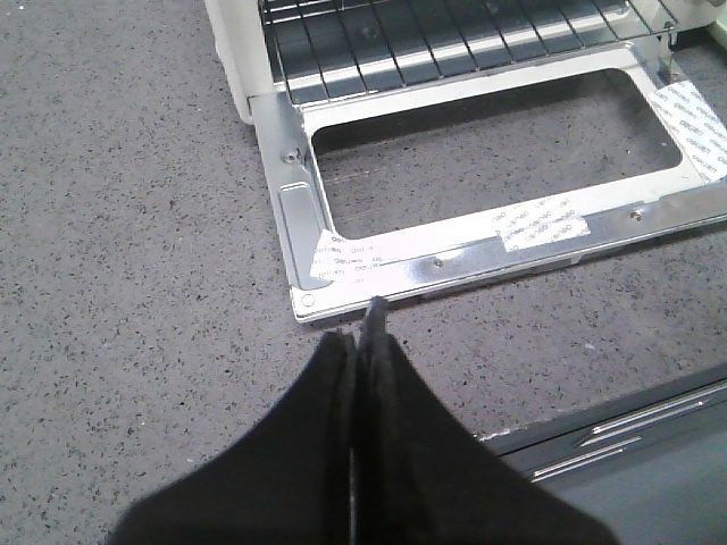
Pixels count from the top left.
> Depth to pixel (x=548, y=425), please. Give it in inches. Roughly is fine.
12
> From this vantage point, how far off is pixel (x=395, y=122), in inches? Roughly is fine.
16
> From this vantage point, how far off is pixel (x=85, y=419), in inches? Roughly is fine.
12
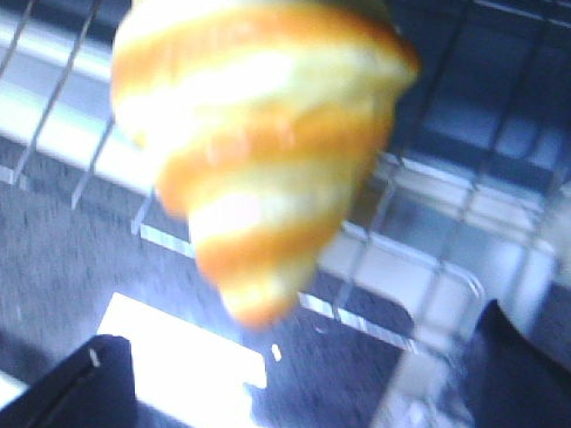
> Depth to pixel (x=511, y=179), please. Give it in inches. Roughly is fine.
8
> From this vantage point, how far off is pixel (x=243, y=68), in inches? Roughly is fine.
5
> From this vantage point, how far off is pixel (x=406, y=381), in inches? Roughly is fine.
8
